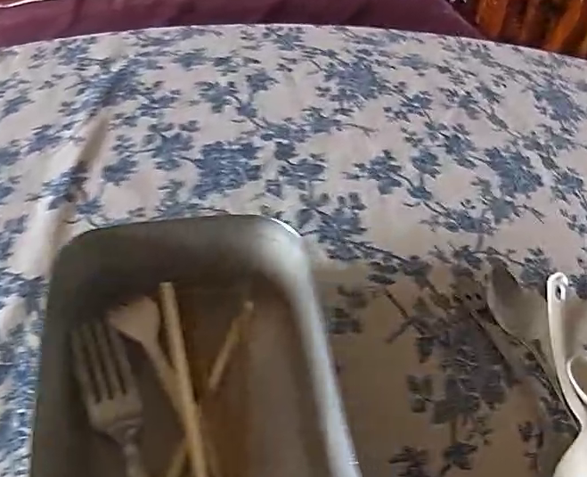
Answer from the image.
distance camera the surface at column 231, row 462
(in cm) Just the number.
22.7
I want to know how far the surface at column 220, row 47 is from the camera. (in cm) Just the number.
54.7
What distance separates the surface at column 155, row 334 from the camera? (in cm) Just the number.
25.8
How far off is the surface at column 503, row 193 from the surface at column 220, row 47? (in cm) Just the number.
32.2
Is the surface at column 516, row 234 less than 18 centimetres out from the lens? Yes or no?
No.
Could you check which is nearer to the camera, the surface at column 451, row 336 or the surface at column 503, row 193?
surface at column 451, row 336
